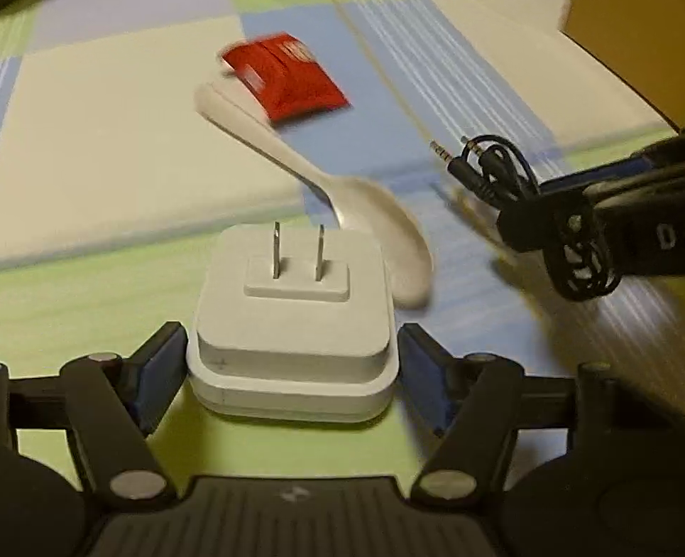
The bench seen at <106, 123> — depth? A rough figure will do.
0.24 m.

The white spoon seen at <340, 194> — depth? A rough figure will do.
0.22 m.

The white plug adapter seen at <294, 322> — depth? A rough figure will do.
0.14 m.

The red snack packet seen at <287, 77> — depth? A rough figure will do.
0.25 m.

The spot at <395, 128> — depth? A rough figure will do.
0.26 m.

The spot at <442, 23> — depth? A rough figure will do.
0.33 m.

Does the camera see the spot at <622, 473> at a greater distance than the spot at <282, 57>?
No.

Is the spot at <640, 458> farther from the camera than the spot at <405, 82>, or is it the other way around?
The spot at <405, 82>.

